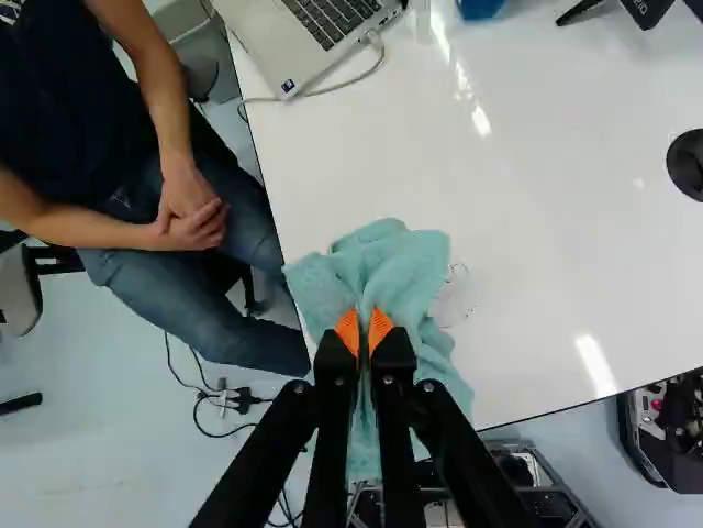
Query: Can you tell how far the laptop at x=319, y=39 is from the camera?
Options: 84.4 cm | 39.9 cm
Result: 39.9 cm
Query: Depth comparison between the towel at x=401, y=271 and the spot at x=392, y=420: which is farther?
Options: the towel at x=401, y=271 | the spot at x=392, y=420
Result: the towel at x=401, y=271
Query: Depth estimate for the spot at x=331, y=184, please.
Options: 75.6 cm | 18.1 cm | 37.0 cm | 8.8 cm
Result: 37.0 cm
